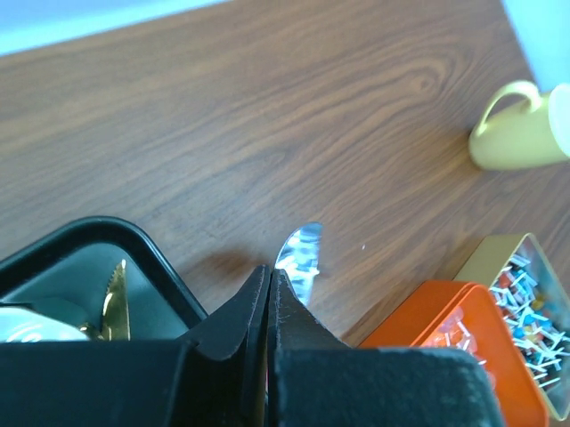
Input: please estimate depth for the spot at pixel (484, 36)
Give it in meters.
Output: 0.497
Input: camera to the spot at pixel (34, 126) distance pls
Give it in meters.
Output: 0.236
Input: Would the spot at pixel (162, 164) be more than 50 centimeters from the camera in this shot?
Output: no
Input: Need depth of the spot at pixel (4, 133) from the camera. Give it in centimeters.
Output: 22.8
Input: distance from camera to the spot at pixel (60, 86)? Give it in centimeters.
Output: 24.6
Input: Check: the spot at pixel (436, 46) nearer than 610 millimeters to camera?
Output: yes
